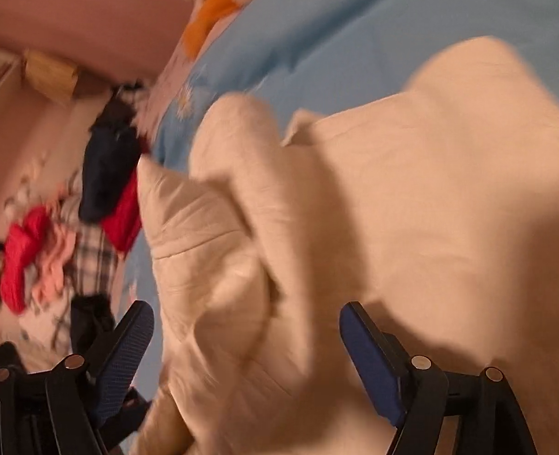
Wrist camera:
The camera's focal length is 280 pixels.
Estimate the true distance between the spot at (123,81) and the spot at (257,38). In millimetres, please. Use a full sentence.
As the crow flies, the spot at (123,81) to the spot at (257,38) is 1128 mm.
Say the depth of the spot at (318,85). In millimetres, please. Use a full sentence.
Measured from the camera, the spot at (318,85) is 219 mm away.
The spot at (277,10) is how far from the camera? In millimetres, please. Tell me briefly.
The depth of the spot at (277,10) is 233 mm.
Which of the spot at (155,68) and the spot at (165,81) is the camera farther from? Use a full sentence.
From the camera's viewpoint, the farther of the spot at (155,68) and the spot at (165,81) is the spot at (155,68).
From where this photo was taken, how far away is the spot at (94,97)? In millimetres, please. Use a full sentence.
The camera sees the spot at (94,97) at a depth of 1059 mm.
